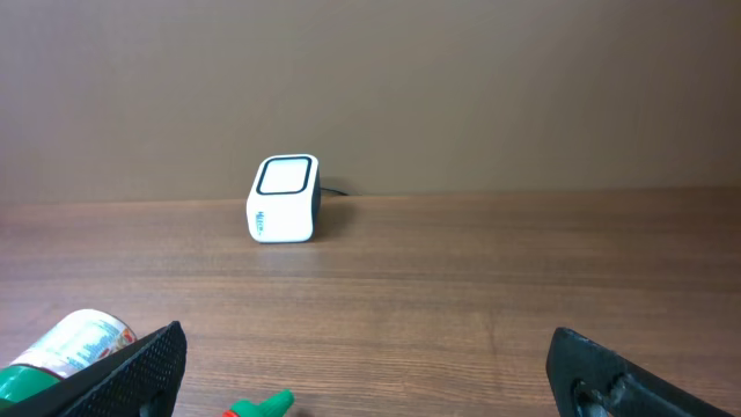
Relative to the gripper, the white barcode scanner @ (284,200) is on the left.
Looking down the gripper's axis, the fingertips are behind the white barcode scanner @ (284,200) by 38 centimetres.
